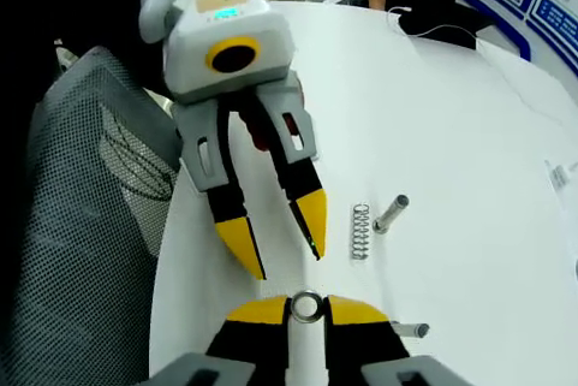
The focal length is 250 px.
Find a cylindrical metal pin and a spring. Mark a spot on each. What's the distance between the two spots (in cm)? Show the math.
Cylindrical metal pin: at (382, 223), depth ≈ 22.4 cm
Spring: at (361, 212), depth ≈ 24.2 cm
Offset across the image ≈ 1.9 cm
Depth offset = 24.2 - 22.4 = 1.8 cm
Distance = √(offset across the image² + depth offset²) = √(1.9² + 1.8²) = 2.6 cm
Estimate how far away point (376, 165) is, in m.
0.279
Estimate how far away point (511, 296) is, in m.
0.199
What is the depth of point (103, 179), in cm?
18.5
